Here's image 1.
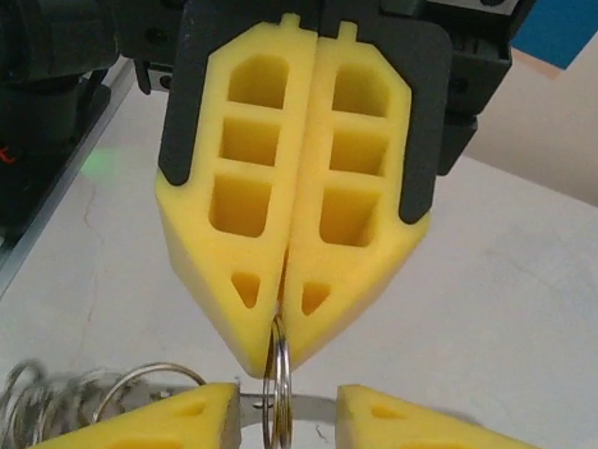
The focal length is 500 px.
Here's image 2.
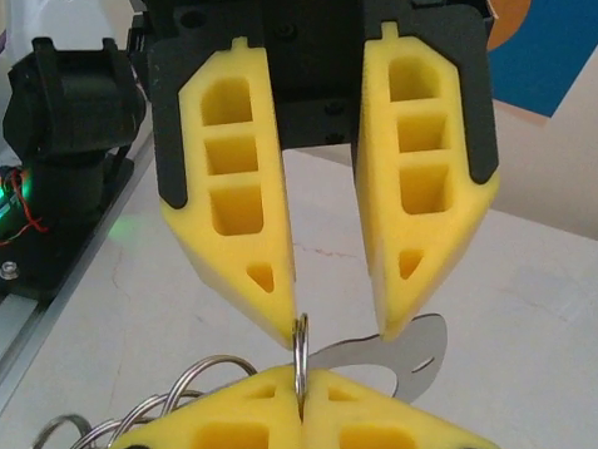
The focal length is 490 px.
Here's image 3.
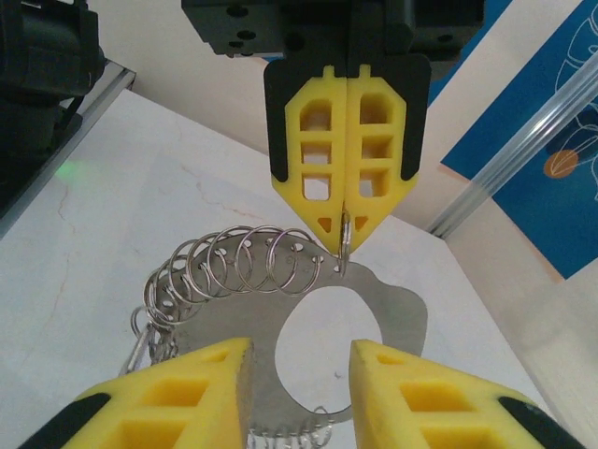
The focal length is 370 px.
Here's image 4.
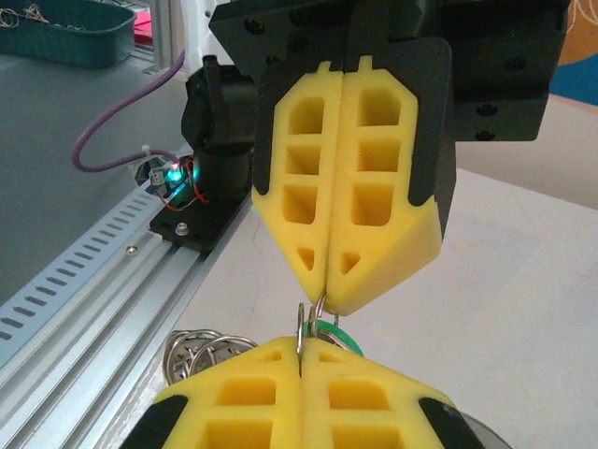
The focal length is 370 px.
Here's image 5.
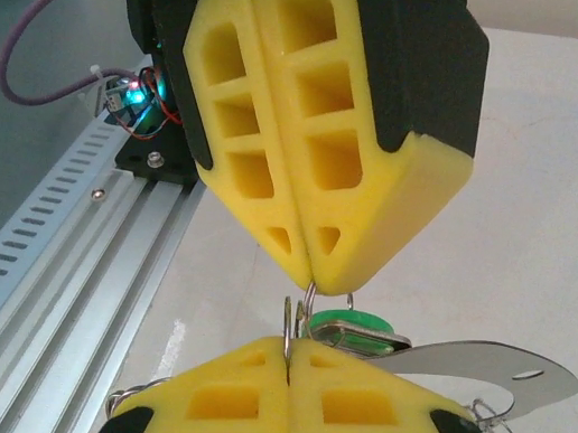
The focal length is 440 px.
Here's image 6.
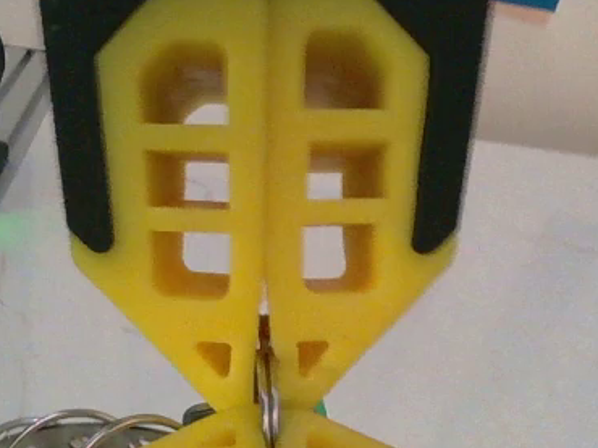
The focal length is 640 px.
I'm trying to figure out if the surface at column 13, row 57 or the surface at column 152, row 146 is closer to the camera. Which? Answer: the surface at column 152, row 146
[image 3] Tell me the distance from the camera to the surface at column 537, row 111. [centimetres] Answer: 72.7 cm
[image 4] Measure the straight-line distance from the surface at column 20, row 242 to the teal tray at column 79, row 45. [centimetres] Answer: 38.9 cm
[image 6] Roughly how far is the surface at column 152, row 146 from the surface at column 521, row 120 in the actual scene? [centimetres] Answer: 73.5 cm
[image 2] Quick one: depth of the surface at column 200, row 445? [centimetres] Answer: 7.0 cm
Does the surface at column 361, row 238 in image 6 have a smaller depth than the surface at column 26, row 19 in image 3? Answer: yes
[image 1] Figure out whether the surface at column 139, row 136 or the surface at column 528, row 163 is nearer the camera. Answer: the surface at column 139, row 136
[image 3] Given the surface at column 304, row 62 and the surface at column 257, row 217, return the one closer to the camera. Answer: the surface at column 304, row 62
